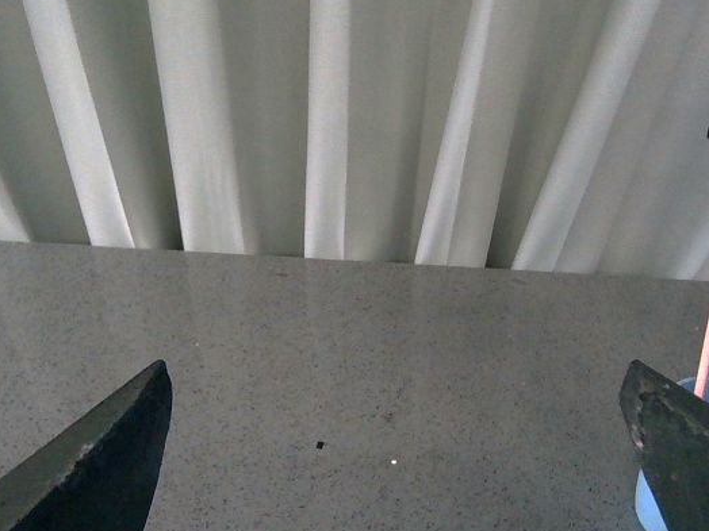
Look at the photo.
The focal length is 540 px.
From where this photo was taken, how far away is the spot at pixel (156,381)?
9.1 centimetres.
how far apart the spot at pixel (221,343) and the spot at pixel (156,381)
45.0 centimetres.
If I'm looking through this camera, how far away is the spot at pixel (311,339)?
53.5 centimetres.
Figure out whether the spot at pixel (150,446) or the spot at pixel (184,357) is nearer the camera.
The spot at pixel (150,446).
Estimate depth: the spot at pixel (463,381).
49.3 centimetres.
